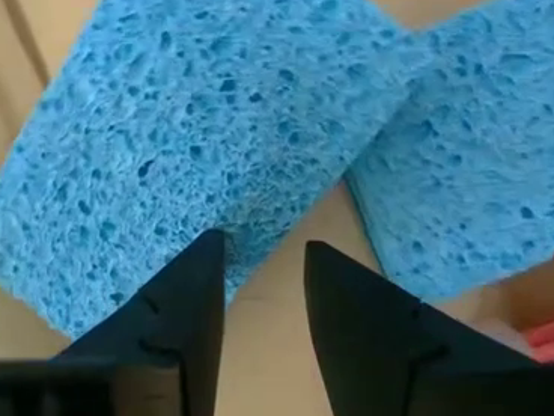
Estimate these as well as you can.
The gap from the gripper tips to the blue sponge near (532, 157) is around 6 centimeters.
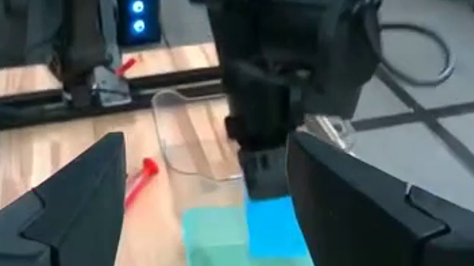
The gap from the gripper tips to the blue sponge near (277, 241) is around 38 centimeters.
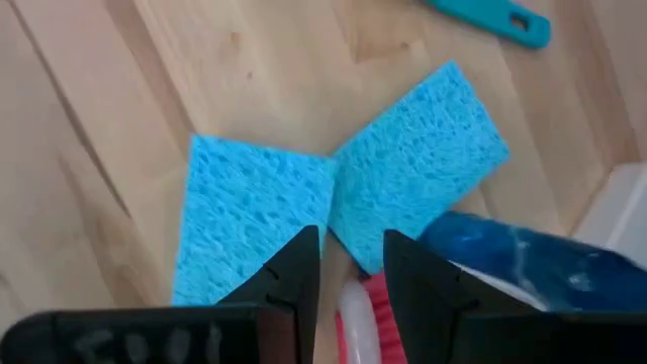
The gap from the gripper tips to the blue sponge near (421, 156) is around 8 centimeters.
